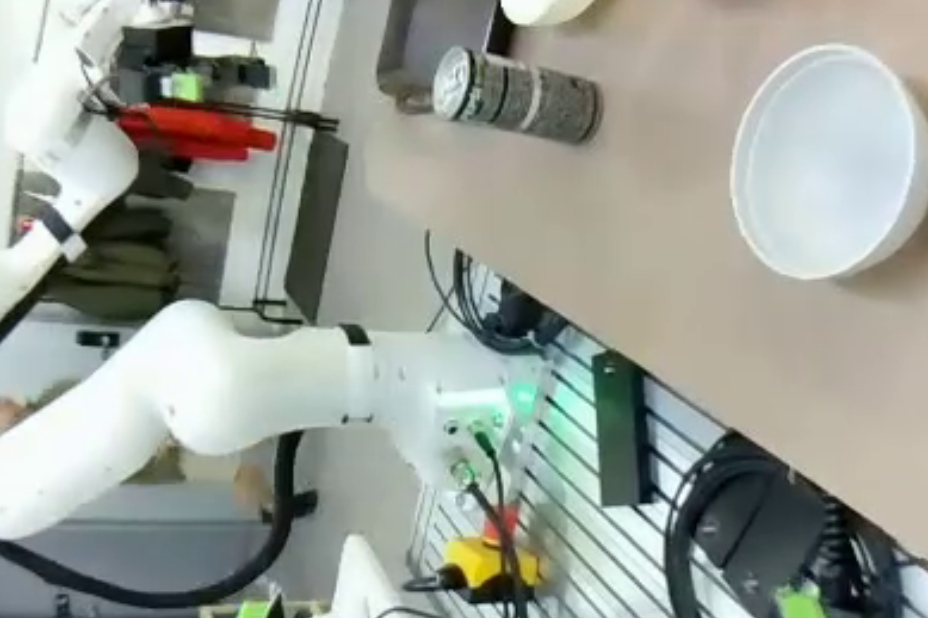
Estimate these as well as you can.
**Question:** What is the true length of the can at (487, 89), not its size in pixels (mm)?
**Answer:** approximately 125 millimeters

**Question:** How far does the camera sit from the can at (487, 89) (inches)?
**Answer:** approximately 22.9 inches

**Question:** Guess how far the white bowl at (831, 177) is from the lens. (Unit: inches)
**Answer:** approximately 16.9 inches

